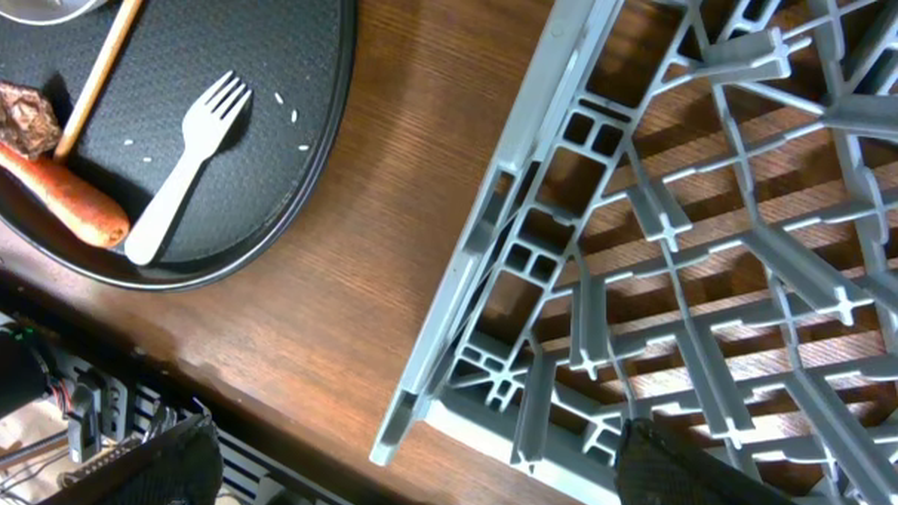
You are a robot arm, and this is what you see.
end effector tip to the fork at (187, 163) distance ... 27.4 centimeters
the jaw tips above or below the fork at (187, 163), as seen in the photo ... below
